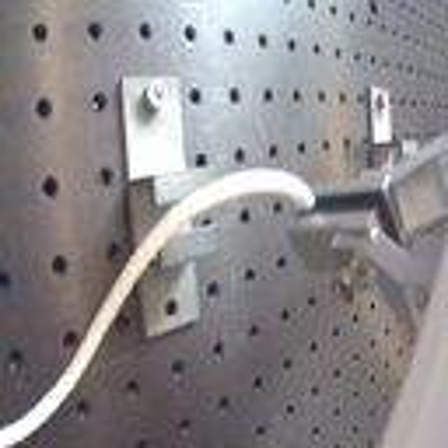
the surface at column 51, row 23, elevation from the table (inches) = 0
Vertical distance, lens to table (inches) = 6
